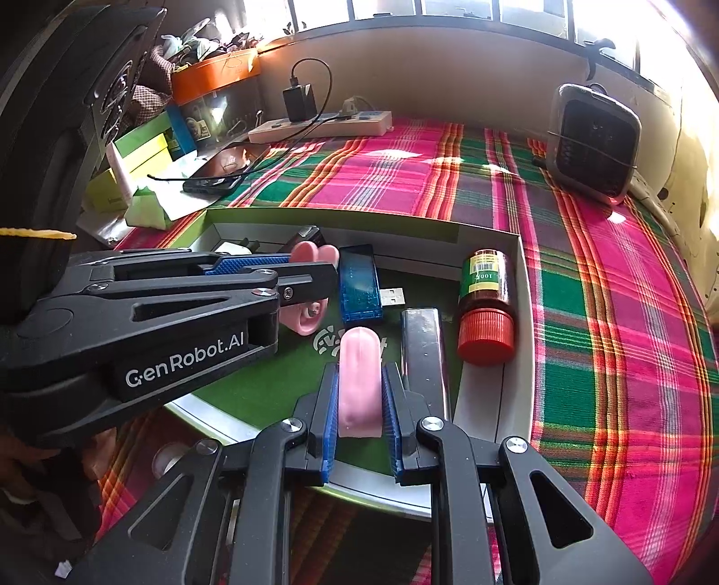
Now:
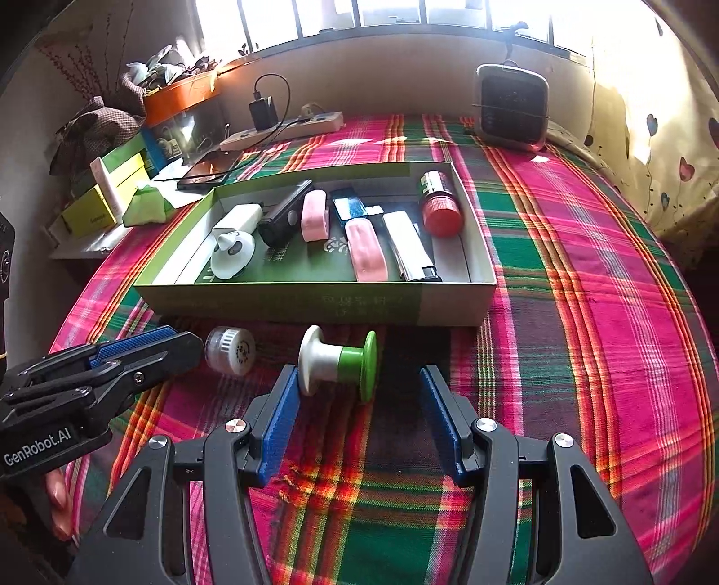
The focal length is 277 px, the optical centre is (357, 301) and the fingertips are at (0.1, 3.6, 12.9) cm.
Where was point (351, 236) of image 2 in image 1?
[345, 362]
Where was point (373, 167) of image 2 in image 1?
[407, 221]
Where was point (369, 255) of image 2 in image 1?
[360, 405]
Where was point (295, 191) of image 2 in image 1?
[296, 238]
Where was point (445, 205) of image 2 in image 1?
[492, 328]
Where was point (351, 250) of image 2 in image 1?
[339, 388]
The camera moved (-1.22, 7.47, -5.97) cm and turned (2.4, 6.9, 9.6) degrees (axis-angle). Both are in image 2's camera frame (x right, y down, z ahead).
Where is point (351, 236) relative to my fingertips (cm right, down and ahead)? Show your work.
Match in image 1: (345, 362)
Lens distortion: small
Without the rotation = (345, 362) rotated by (-2.4, -6.9, -9.6) degrees = (323, 379)
Disparity in y = 379 − 236 = 143 px
Pixels from centre = 379 − 301 = 78 px
Depth = (focal length × move down − pixels from centre × move ahead) ÷ disparity = (277 × 7.47 − 78 × (-5.97)) ÷ 143 = (2069.19 − (-465.66)) ÷ 143 = 2534.85 ÷ 143 = 17.7 cm
Right of the camera = (x − centre x) × depth ÷ focal length = (351 − 357) × 17.7 ÷ 277 = -0.4 cm
Down from the camera = (y − centre y) × depth ÷ focal length = (236 − 301) × 17.7 ÷ 277 = -4.2 cm
From the fingertips = (right, down, depth) − fingertips = (-0.4, -4.2, 17.7) − (0.1, 3.6, 12.9) = (-0.5, -7.8, 4.8) cm
Between the fingers? no
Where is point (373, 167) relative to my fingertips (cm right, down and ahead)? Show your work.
Match in image 1: (407, 221)
Lens distortion: too large to triangulate
Estimated depth ≈ 22.4 cm
Right of the camera ≈ 1.4 cm
Down from the camera ≈ -11.8 cm
From the fingertips = (right, down, depth) − fingertips = (1.4, -11.8, 22.4) − (0.1, 3.6, 12.9) = (1.3, -15.4, 9.5) cm
Between the fingers? no
